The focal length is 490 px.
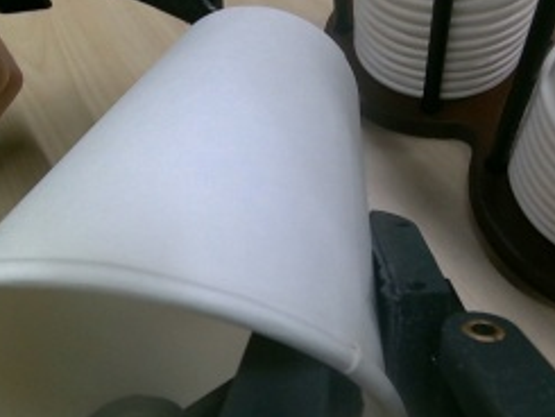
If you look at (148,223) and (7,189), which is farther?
(7,189)

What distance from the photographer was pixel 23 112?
0.254 meters

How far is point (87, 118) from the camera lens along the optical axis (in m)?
0.245

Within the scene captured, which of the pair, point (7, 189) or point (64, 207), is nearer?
point (64, 207)

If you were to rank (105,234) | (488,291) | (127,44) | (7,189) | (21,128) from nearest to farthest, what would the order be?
(105,234)
(488,291)
(7,189)
(21,128)
(127,44)

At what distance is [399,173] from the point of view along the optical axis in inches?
7.89

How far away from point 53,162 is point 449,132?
17.7 cm

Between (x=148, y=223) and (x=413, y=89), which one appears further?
(x=413, y=89)

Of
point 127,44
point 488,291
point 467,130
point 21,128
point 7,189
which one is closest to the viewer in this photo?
point 488,291

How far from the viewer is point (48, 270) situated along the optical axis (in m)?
0.057

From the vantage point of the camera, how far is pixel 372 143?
0.691 ft

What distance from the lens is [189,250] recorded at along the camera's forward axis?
2.20 inches

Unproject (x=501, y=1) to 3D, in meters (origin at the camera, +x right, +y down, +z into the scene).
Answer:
(0.077, -0.071, 0.165)

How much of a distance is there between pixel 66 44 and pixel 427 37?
19.9 centimetres

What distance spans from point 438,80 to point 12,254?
16.8 cm

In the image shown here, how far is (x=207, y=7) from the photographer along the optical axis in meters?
0.138

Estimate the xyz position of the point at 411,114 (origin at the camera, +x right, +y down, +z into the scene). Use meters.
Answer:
(0.056, -0.039, 0.203)

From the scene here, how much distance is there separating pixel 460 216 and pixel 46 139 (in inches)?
7.52

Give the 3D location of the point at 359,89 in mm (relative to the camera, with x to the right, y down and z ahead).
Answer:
(36, -52, 214)

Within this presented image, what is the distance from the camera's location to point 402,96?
208 millimetres

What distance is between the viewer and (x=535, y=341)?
15.6cm

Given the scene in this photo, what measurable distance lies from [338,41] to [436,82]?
0.063m

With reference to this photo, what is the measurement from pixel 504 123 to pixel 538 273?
52 mm
